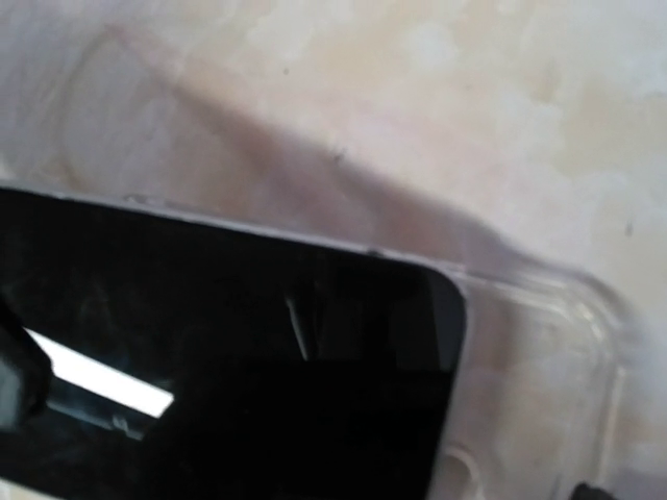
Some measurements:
Q1. Compute the depth of pixel (552,450) in camera coordinates.
A1. 4.0 in

Q2. How far is pixel (171,109) from where the picture was taken?
A2. 7.0 in

Q3. Find the depth of pixel (539,408).
A3. 4.1 in

Q4. Measure how far pixel (171,109) and pixel (552,450) are from each other.
A4. 6.2 in

Q5. Tell me by how much pixel (141,133) is farther from the camera than pixel (591,46).
A5. 2.8 in

Q6. Give me the range from the camera to pixel (551,204).
A6. 4.4 in

Q7. Pixel (551,204) to pixel (591,46), how far?
A7. 1.6 in

Q8. Straight-line distance, pixel (539,408) to pixel (33,183)?
A8. 8.5 in

